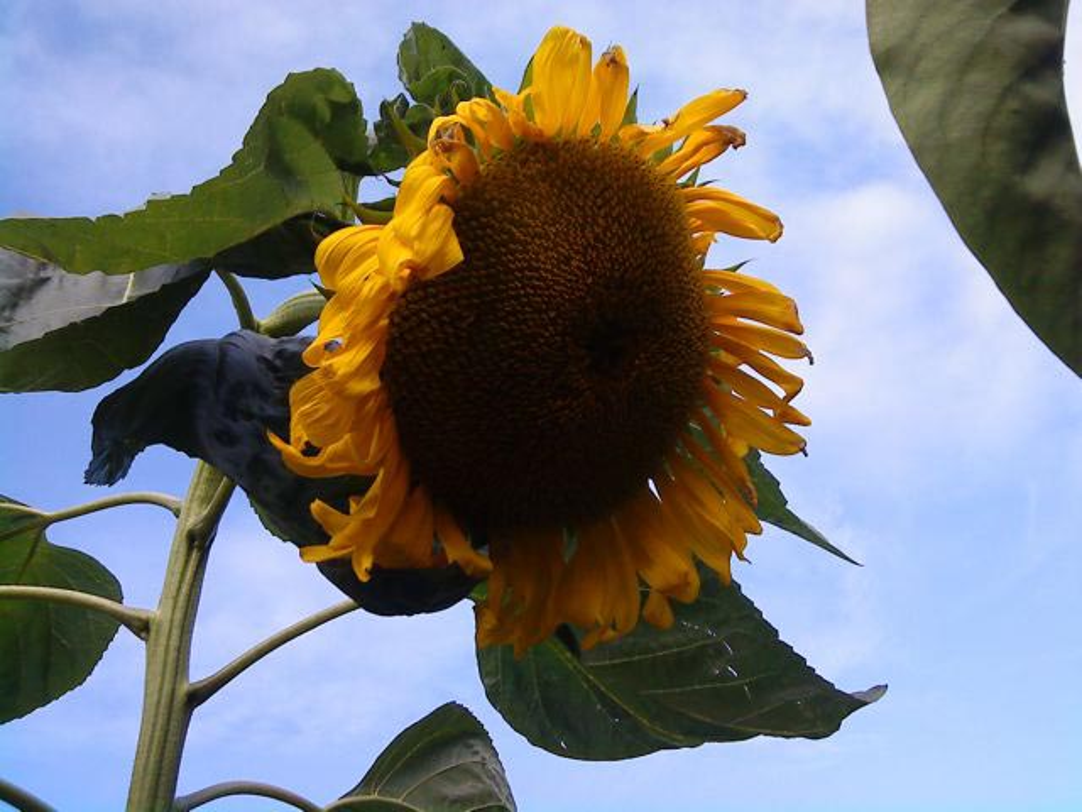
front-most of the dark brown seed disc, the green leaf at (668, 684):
the dark brown seed disc
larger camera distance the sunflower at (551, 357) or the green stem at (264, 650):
the green stem
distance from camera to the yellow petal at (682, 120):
97.0cm
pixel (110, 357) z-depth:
99.5cm
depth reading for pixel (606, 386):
92.8cm
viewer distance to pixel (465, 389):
91.1cm
